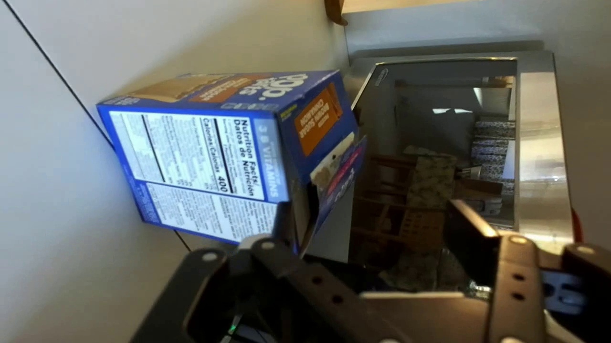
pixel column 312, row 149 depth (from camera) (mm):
197
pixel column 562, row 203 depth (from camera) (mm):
278
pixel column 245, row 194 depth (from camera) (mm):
201
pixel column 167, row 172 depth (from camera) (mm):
225
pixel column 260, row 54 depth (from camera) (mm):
382
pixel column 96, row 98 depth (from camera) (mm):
229
